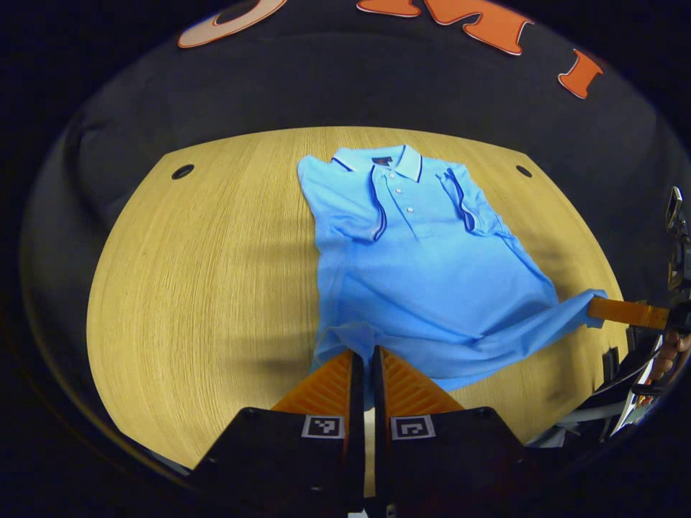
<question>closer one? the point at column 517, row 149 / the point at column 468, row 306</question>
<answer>The point at column 468, row 306.</answer>
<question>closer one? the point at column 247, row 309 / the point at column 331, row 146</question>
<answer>The point at column 247, row 309.</answer>
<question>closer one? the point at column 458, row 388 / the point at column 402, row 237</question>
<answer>The point at column 458, row 388.</answer>
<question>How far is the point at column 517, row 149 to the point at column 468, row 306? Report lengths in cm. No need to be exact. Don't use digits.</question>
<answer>Seventy-four centimetres.</answer>
